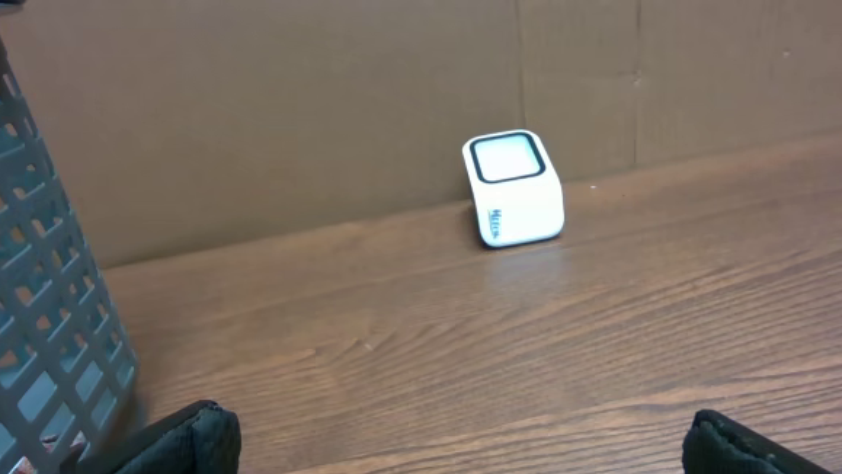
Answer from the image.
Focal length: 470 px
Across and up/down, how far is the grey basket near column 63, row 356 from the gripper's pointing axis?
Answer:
222 millimetres left, then 92 millimetres down
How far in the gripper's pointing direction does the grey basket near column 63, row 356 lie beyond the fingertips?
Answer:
143 millimetres
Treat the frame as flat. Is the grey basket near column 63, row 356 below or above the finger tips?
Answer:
above
